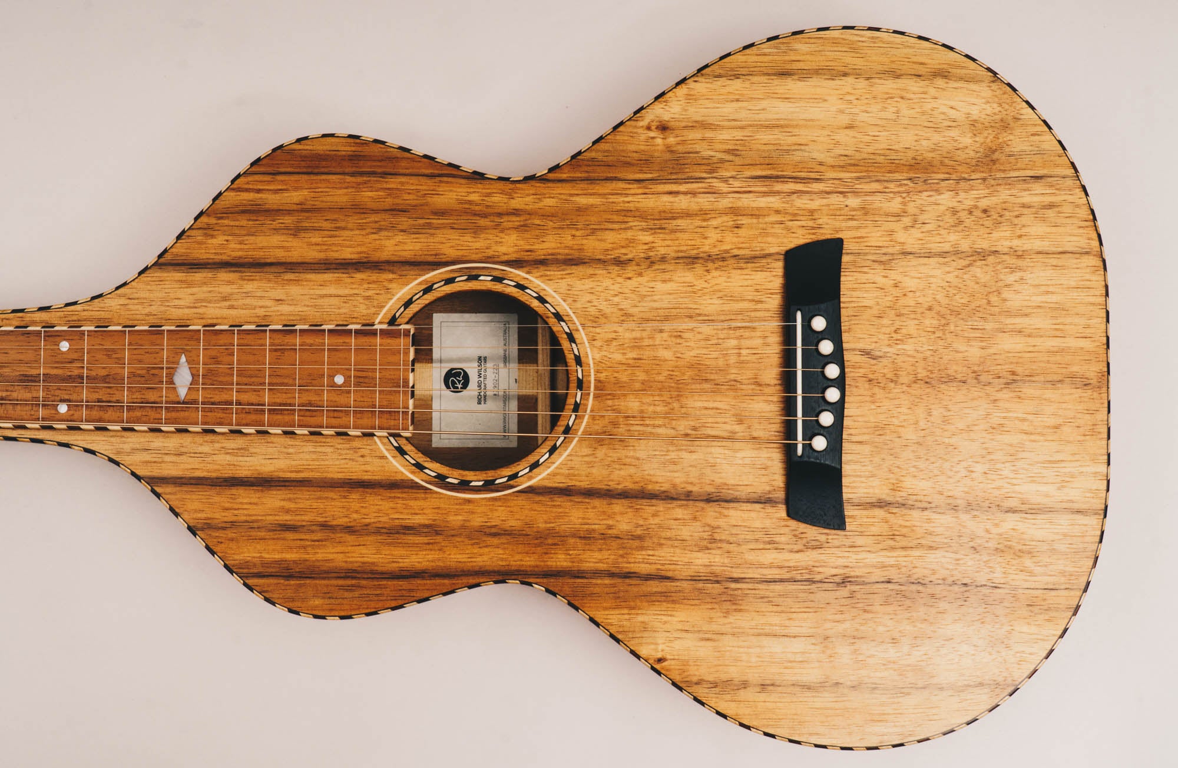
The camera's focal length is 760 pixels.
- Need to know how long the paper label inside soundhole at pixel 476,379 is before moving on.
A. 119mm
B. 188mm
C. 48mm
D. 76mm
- D. 76mm
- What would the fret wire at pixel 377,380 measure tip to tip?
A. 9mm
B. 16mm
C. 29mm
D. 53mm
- D. 53mm
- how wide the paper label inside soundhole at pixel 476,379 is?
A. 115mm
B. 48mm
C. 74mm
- B. 48mm
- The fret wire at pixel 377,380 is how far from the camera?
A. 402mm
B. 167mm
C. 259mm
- A. 402mm
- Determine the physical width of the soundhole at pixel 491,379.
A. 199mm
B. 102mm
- B. 102mm
